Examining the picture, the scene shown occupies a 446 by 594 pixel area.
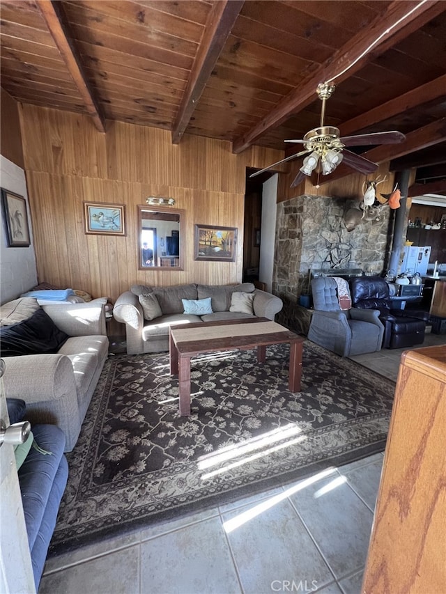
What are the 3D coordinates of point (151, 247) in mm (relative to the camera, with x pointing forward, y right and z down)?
(3871, -1109, -769)

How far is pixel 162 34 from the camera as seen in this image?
1.92 meters

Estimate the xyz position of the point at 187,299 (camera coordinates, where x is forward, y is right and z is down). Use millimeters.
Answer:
(3766, -532, 42)

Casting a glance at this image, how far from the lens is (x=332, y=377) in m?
2.67

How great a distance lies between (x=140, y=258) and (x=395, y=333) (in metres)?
3.82

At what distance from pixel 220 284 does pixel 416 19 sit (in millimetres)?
3440

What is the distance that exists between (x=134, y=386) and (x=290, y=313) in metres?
2.93

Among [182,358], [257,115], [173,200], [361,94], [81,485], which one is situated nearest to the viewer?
[81,485]

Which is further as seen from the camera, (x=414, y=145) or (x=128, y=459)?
(x=414, y=145)

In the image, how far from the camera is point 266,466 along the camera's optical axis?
1586 millimetres

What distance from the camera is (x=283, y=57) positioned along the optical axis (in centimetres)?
210

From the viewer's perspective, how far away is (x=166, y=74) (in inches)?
94.0

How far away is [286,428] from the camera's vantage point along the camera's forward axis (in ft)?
6.31

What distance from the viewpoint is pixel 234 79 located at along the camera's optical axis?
244cm

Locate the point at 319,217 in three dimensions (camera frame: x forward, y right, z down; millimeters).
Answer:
(4152, 1608, -1324)

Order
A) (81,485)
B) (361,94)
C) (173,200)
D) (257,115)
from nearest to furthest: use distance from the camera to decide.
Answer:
(81,485) → (361,94) → (257,115) → (173,200)

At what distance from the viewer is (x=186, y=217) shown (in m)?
3.99

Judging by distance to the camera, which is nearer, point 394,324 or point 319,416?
point 319,416

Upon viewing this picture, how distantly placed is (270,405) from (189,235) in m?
2.88

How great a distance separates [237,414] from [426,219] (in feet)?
27.8

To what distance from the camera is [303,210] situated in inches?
161

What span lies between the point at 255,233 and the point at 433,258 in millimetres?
5745

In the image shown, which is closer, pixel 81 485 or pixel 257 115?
pixel 81 485
